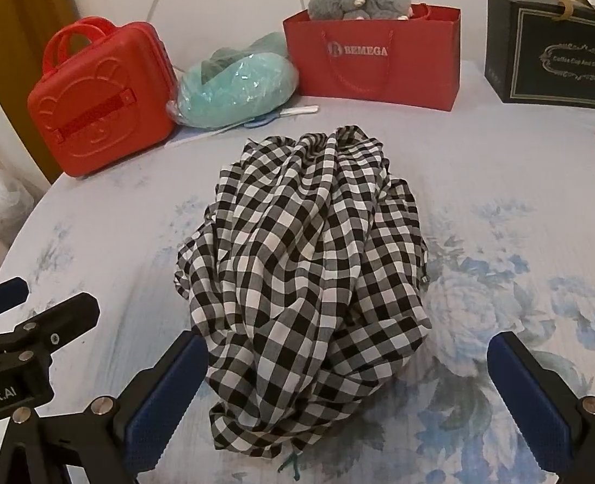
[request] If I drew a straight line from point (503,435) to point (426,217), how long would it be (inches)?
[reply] ~9 inches
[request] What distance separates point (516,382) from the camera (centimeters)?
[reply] ~8 centimeters
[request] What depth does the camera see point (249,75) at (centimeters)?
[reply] ~49 centimeters
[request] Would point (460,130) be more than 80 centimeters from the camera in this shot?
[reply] no
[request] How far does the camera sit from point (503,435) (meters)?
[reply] ~0.19 meters
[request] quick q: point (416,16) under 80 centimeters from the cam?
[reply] yes
